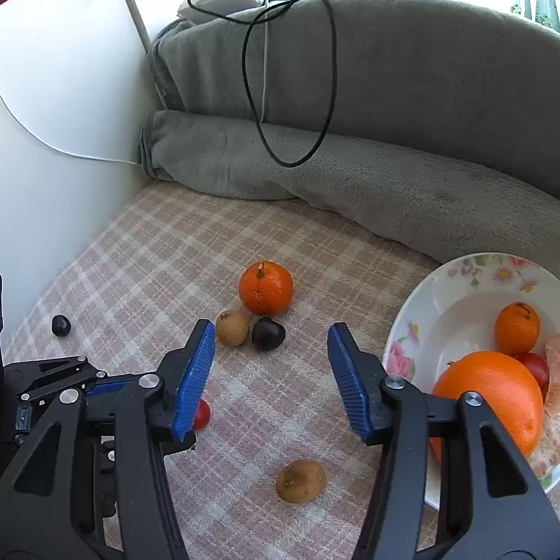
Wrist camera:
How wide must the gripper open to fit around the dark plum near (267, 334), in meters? 0.023 m.
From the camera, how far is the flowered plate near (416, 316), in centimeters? 15.4 cm.
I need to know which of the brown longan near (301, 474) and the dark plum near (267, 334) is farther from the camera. The dark plum.
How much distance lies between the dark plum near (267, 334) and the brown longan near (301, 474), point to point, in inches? 3.8 in.
